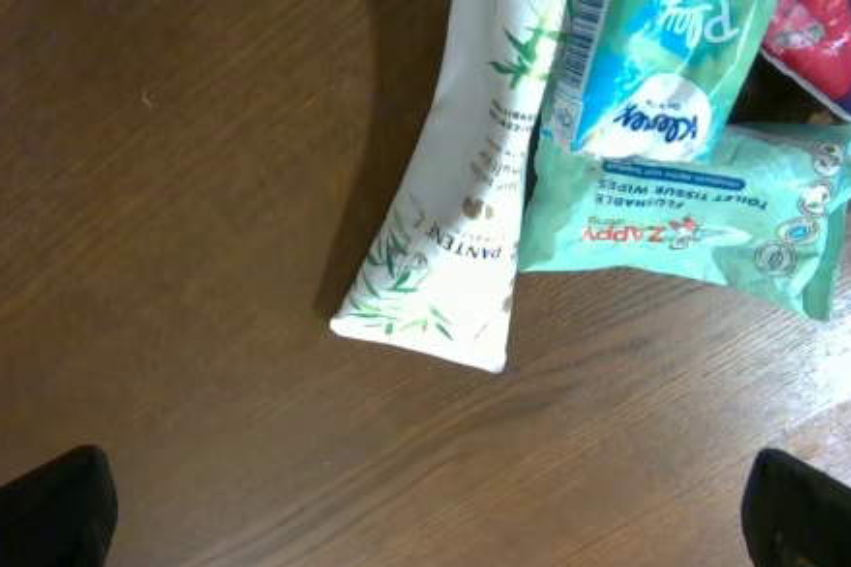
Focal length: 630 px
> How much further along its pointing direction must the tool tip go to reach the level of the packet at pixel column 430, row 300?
approximately 14.3 centimetres
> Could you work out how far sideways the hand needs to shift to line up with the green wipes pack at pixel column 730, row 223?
right: 11.3 centimetres
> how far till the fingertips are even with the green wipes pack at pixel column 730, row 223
approximately 14.5 centimetres
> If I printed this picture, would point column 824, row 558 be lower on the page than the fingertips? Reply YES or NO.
YES
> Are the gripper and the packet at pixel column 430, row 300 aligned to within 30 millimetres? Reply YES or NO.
NO
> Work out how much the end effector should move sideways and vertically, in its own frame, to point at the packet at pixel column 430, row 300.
right: 0.2 centimetres, then down: 4.7 centimetres
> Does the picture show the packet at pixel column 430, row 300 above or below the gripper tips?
above
